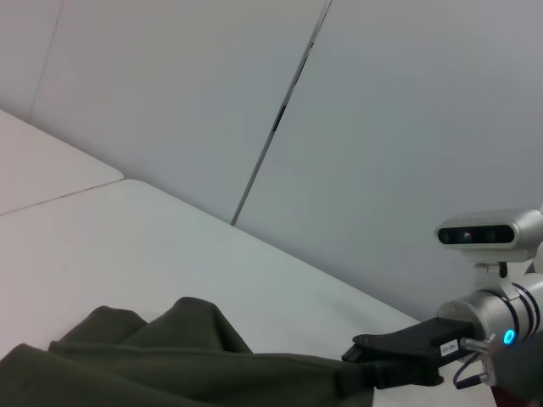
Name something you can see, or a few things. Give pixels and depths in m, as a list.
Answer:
- shirt [170,360]: 0.416 m

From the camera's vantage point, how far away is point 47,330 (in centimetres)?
41.6

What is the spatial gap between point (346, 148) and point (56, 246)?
412mm

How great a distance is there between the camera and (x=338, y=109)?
2.413ft

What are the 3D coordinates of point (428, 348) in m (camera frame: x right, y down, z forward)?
(0.134, 0.116, 0.427)

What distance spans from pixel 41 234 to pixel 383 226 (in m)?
0.461

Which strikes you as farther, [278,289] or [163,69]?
[163,69]

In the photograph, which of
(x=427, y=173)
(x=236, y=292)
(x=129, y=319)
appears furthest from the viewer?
(x=427, y=173)

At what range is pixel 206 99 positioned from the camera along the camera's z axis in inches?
30.52

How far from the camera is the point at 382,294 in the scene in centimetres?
78.3

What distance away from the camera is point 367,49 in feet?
2.325

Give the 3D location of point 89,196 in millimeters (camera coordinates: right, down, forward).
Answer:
(-232, -13, 685)

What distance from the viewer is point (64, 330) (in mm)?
424

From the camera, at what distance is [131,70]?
2.599 feet

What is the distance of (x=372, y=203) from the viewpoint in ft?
2.480

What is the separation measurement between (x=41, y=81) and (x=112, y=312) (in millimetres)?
530

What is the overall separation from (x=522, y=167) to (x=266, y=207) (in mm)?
359

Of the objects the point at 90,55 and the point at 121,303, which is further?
the point at 90,55
